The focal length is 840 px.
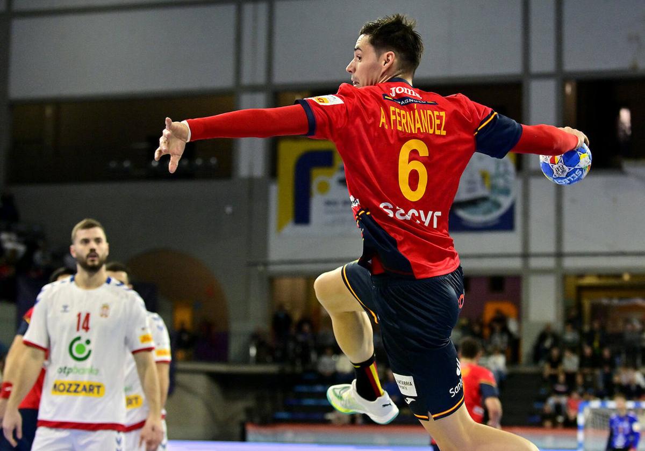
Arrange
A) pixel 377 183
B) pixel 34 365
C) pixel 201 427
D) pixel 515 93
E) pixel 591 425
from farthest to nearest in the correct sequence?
1. pixel 515 93
2. pixel 201 427
3. pixel 591 425
4. pixel 34 365
5. pixel 377 183

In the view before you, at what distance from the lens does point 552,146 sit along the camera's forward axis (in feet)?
12.5

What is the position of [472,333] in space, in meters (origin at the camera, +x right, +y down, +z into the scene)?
(3.42, 2.47, 19.20)

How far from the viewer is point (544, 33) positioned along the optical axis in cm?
2111

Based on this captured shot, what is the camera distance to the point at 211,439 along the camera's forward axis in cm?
1914

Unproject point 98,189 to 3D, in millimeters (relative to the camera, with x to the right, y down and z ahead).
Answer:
(-6313, -1005, 23719)

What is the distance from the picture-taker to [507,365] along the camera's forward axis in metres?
19.4

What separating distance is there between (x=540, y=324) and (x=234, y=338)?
24.9 feet

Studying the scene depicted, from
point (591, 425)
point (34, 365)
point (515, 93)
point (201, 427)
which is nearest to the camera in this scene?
point (34, 365)

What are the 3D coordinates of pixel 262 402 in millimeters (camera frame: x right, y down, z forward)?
(-1391, 4073, 19391)

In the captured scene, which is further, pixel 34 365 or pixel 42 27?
pixel 42 27

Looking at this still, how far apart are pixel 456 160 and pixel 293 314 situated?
2213 centimetres

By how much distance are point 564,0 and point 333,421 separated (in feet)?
38.9

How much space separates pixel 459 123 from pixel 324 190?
1838 cm

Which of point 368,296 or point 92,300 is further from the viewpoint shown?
point 92,300

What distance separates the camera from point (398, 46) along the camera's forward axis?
12.0 feet

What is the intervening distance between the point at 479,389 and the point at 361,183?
5245 mm

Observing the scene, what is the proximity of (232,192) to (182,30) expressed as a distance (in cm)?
480

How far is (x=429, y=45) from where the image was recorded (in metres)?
21.7

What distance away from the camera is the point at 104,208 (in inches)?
931

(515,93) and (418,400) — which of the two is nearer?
(418,400)

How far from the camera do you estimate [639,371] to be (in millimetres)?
17031

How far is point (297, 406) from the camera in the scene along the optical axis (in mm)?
19094
